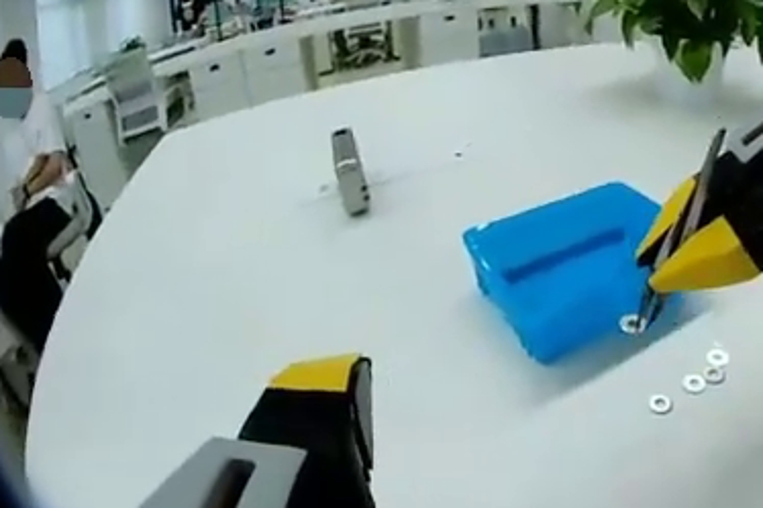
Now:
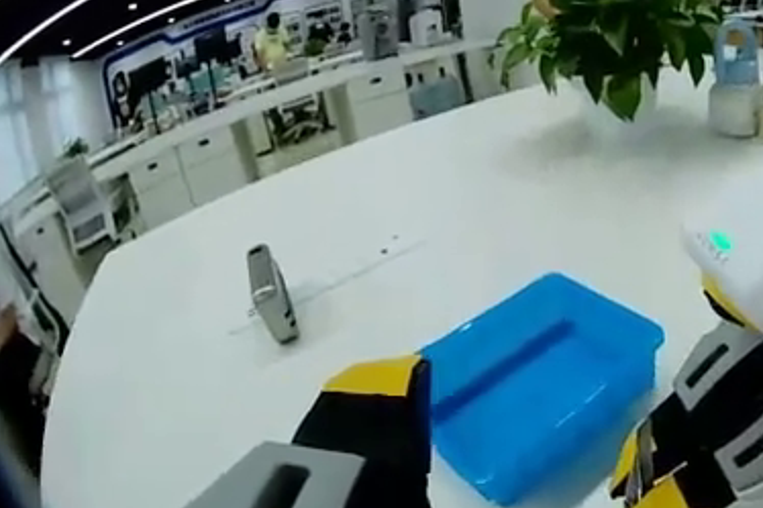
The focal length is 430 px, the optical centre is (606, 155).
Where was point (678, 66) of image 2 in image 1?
[748, 41]
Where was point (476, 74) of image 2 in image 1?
[547, 27]
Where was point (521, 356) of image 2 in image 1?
[576, 249]
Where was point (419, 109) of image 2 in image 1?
[485, 52]
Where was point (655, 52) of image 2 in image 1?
[729, 25]
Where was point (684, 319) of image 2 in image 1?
hidden
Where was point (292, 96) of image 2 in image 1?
[361, 22]
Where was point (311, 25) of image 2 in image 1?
out of view
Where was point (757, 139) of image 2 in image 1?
out of view
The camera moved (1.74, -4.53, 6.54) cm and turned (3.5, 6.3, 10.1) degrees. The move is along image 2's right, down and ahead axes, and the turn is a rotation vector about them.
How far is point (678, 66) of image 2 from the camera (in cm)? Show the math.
In image 1: (748, 41)
Lens distortion: too large to triangulate
Depth ≈ 68.9 cm
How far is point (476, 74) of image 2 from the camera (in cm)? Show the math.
In image 1: (547, 27)
Lens distortion: small
Corrected for the turn = (547, 27) rotated by (-3.5, -6.3, -10.1) degrees = (480, 69)
Disparity in y = 69 - 74 = -5 px, too small to triangulate
Depth ≈ 356.6 cm
